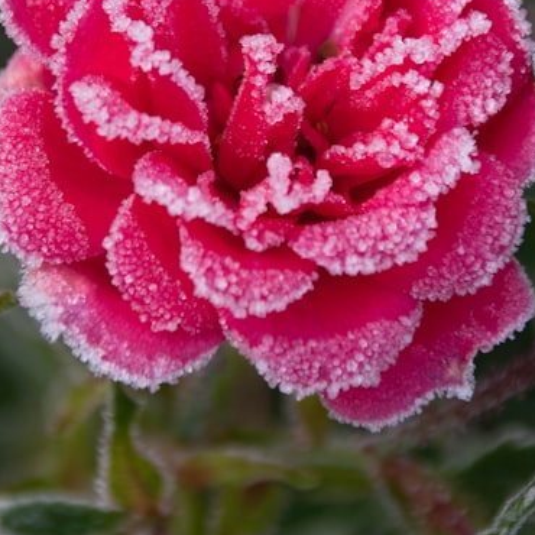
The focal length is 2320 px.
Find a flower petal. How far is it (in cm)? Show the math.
Pixel: (440, 353)
Edge pixels: (346, 422), (528, 284)
Span in pixels = sqrt((528 - 346)^2 + (422 - 284)^2) = 228 px
True span: about 1.6 cm
Distance = focal length * true span / span in pixels = 2320 * 1.6 / 228 = 16.3 cm
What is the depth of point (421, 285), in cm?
15.7
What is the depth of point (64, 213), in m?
0.158
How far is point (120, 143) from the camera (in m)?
0.158
